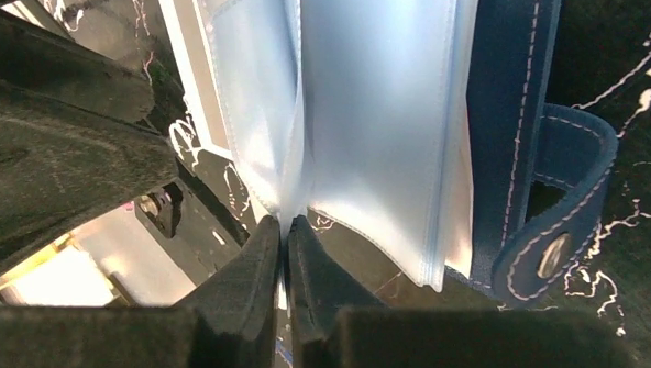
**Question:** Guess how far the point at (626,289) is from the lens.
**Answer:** 5.0 inches.

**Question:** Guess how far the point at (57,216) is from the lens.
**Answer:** 4.2 inches.

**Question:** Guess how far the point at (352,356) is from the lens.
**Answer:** 1.3 inches.

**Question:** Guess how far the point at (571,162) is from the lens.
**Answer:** 4.4 inches.

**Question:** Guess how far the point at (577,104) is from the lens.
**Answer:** 4.3 inches.

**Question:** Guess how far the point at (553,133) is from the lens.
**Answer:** 4.4 inches.

